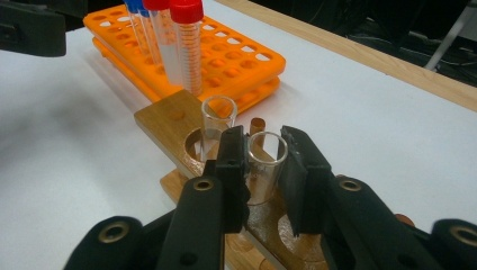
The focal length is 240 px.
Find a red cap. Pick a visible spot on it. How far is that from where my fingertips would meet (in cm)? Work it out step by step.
Where the fingertips would meet: at (257, 153), depth ≈ 11.2 cm
Red cap: at (185, 17), depth ≈ 15.2 cm
Ahead = object depth - fingertip depth = 15.2 - 11.2 = 4.0 cm
Right of the fingertips ≈ -4.2 cm
Down from the fingertips ≈ -8.2 cm
Straight-line distance = sqrt(ahead^2 + right^2 + down^2) = sqrt(4.0^2 + (-4.2)^2 + (-8.2)^2) = 10.0 cm
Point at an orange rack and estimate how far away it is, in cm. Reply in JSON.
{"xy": [242, 65], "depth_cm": 24.4}
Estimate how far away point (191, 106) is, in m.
0.141
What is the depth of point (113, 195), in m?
0.195
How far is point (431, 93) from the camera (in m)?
0.293
